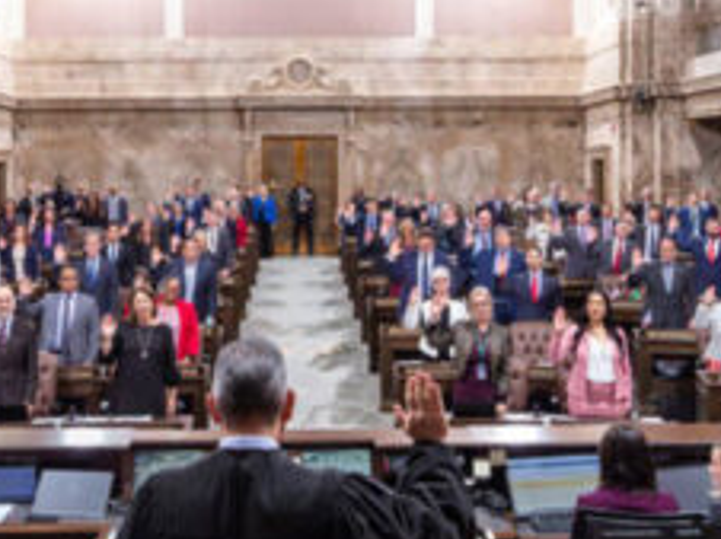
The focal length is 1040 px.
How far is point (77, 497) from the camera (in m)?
4.398
